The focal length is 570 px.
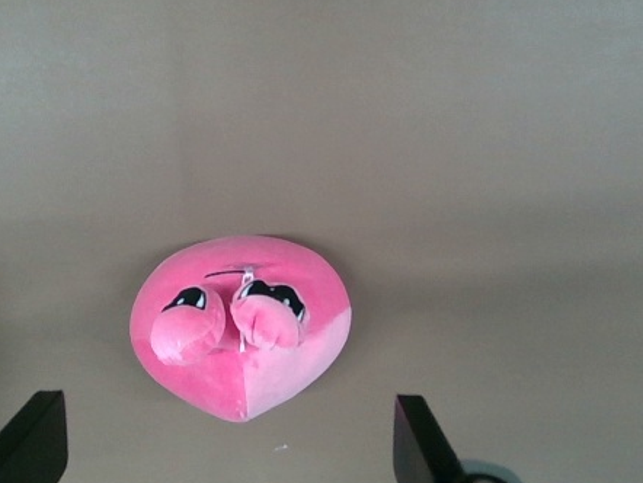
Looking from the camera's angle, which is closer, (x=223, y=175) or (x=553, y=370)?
(x=223, y=175)

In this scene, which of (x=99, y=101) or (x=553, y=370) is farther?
(x=553, y=370)

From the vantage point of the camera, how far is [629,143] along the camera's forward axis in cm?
55.0

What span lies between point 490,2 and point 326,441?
458mm

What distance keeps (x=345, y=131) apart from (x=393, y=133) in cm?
4.5

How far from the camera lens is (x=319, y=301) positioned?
1.491 feet

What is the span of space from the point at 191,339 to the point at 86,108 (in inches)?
10.52

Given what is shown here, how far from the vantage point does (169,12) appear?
1.615ft

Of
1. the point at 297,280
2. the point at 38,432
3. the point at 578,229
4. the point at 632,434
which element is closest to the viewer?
the point at 38,432

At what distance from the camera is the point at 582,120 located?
21.34 inches

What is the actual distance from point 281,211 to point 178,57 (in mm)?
174

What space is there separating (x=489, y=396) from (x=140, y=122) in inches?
17.36

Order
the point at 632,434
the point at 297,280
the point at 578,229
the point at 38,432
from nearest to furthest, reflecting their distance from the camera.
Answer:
the point at 38,432
the point at 297,280
the point at 578,229
the point at 632,434

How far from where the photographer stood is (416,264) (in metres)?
0.562

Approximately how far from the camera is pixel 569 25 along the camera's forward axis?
0.522 metres

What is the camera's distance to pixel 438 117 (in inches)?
20.94

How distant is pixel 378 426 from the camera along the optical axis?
59.7cm

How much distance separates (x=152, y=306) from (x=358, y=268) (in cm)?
20.6

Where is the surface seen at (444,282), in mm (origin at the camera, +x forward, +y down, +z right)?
(568, 40, 119)

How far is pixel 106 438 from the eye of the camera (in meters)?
0.581

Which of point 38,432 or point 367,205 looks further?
point 367,205

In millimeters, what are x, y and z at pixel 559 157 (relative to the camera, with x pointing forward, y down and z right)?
(549, -80, 225)

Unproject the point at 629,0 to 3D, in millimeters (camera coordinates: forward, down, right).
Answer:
(521, -220, 280)
